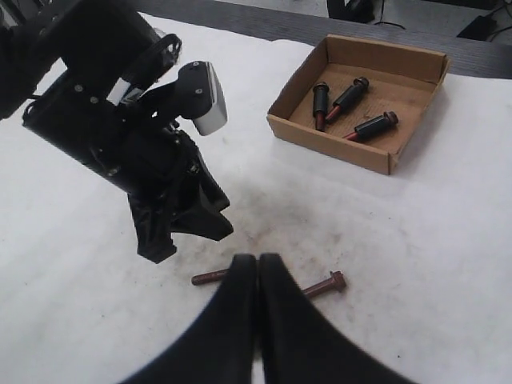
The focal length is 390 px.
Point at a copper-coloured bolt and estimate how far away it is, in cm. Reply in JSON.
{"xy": [337, 283], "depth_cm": 36.2}
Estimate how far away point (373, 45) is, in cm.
49.0
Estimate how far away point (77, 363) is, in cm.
39.6
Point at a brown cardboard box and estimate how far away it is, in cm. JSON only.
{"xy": [406, 75], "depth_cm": 49.4}
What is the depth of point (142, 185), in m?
0.303
